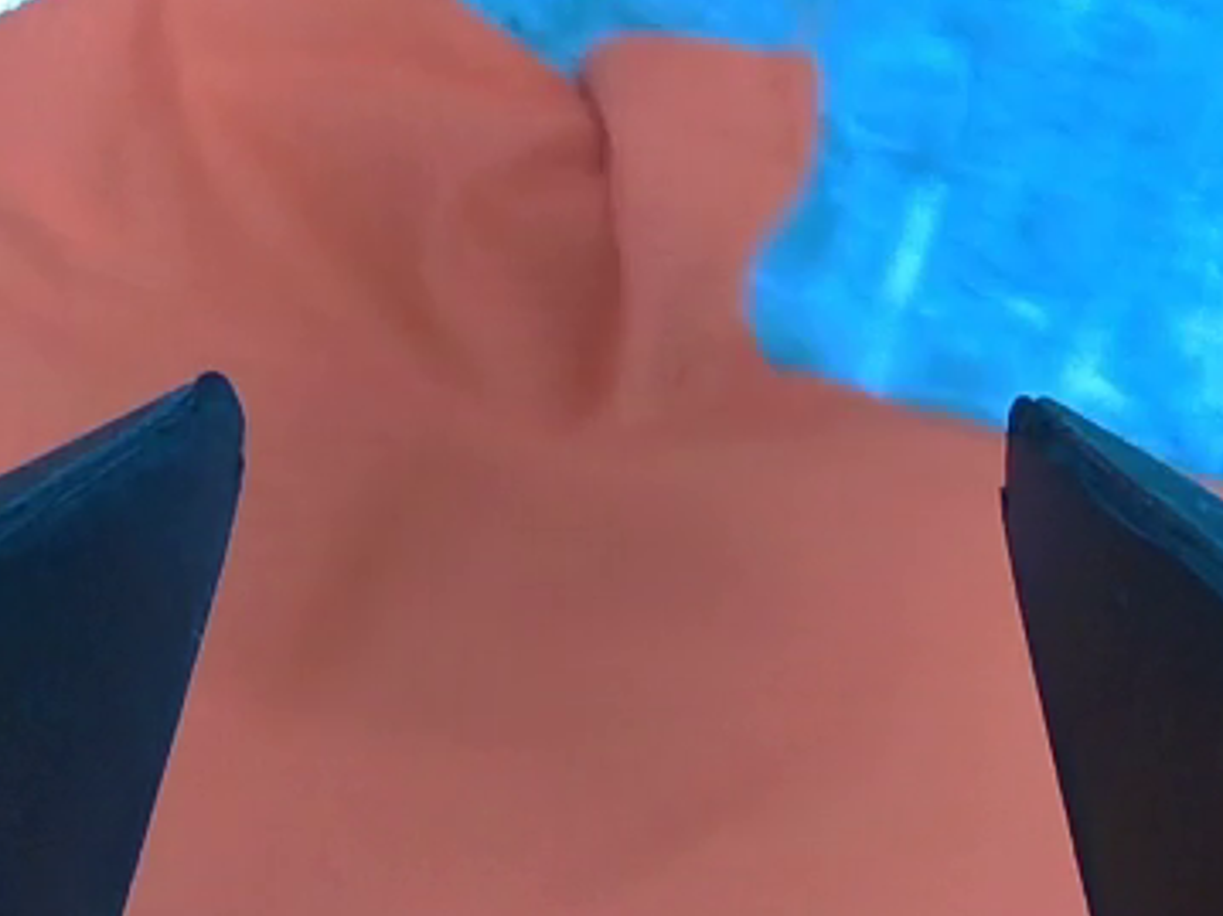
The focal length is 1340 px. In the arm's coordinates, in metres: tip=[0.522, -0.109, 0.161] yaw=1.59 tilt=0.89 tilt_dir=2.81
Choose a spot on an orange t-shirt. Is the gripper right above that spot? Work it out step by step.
Orange t-shirt: at (611, 747)
Going straight down, the gripper lands at: (384, 309)
Offset right in the picture ≈ 0.053 m
Offset up in the picture ≈ -0.104 m
Picture right, in the arm's axes = (cos(yaw), sin(yaw)) = (cos(1.59), sin(1.59)) = (-0.019, 1.000)
Picture up, in the arm's axes = (-sin(yaw), cos(yaw)) = (-1.000, -0.019)
Move = offset right · picture right + offset up · picture up = 0.053 · (-0.019, 1.000) + (-0.104) · (-1.000, -0.019) = (0.103, 0.055) m
New position = tip + move = (0.522, -0.109) + (0.103, 0.055) = (0.625, -0.054) m
Distance to move = √(0.103² + 0.055²) = 0.117 m
Lined up (within 0.02 m)? 0.117 ≥ 0.02, so no
